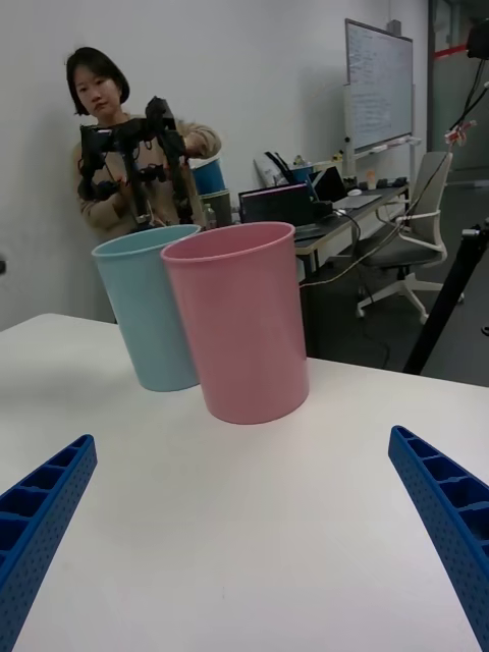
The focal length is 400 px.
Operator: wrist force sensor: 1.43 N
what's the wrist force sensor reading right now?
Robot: the wrist force sensor reads 1.43 N.
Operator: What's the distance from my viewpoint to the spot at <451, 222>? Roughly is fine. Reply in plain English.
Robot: 13 feet.
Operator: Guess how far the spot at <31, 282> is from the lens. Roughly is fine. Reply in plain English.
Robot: About 5 feet from the camera.
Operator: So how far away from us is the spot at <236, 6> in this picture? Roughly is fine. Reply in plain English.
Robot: The depth is 7 feet.
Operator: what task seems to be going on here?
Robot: teleoperating a robot to handle bins, perhaps
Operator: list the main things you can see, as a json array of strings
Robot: ["pink bin", "light blue bin", "white table", "blue gripper fingers", "person", "whiteboard", "office chair", "laptop", "desk"]
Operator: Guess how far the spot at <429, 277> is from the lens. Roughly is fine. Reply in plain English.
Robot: About 9 feet from the camera.
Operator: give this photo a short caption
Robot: two bins on a white table in a lab
